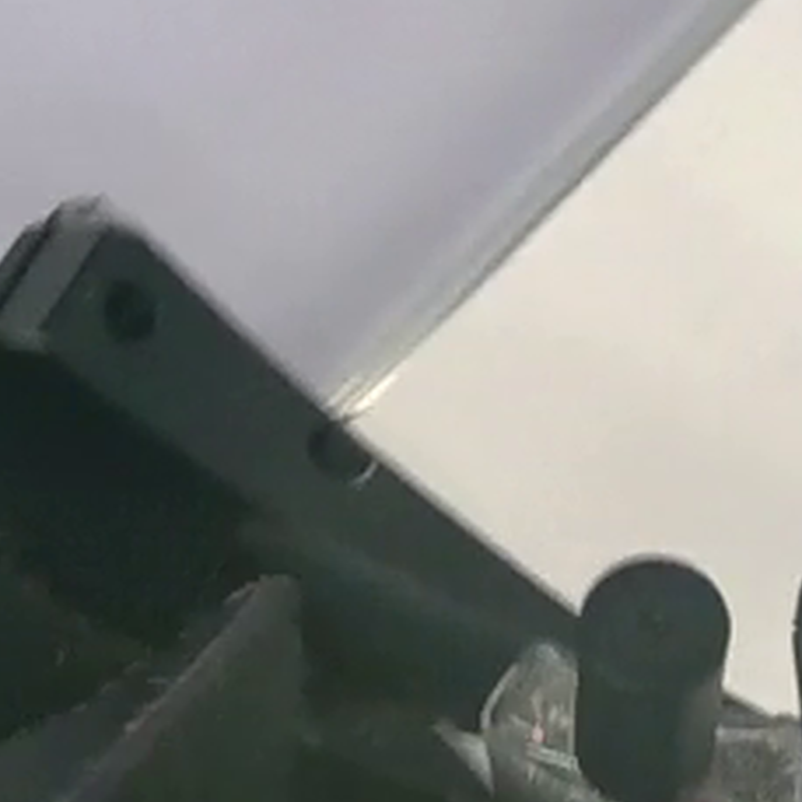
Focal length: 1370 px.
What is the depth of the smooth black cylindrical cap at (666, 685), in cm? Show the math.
True size: about 1.5 cm
Edge pixels: (580, 674), (719, 692)
Size in pixels = sqrt((719 - 580)^2 + (692 - 674)^2) = 140 px
Distance = focal length * true size / size in pixels = 1370 * 1.5 / 140 = 14.7 cm
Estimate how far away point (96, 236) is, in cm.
17.0
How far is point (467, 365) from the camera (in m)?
0.693
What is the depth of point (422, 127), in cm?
71.3
